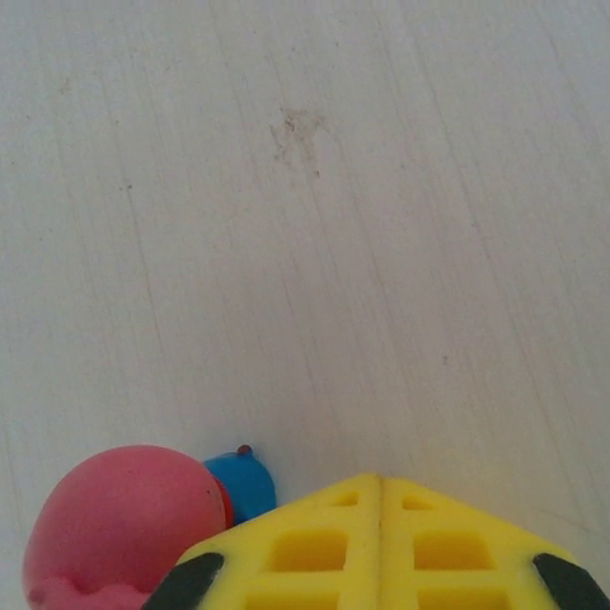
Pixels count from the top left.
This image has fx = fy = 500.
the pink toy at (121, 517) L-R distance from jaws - Left 1.5 inches.
